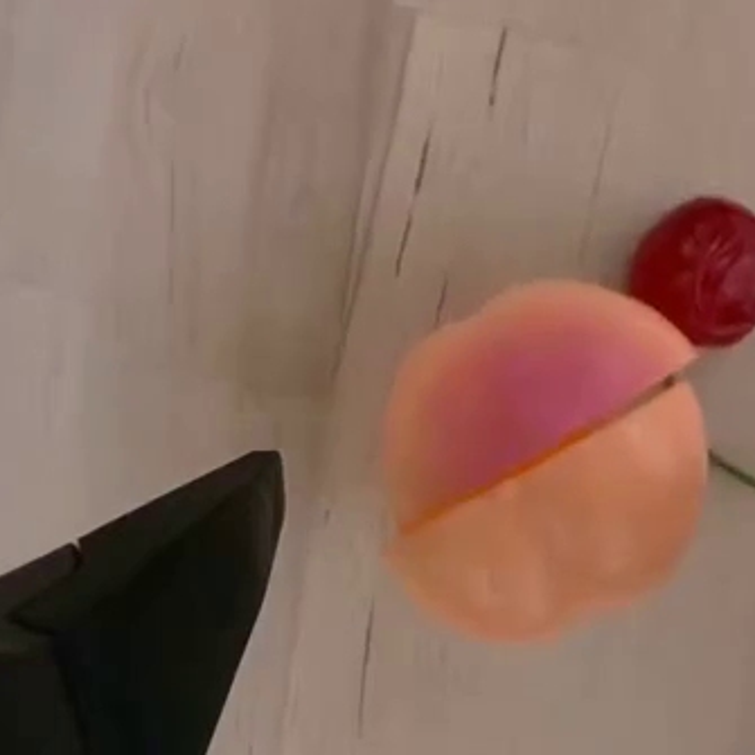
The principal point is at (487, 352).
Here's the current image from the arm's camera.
1. From the spot where the gripper fingertips meet, where is the peach? I want three numbers in meters, along the camera axes x right, y down, z forward.
(-0.002, -0.001, -0.010)
2. Tell me where the tiny red cherry is, measured from the fingertips: x, y, z in meters, camera axes x right, y down, z forward.
(0.027, -0.034, 0.013)
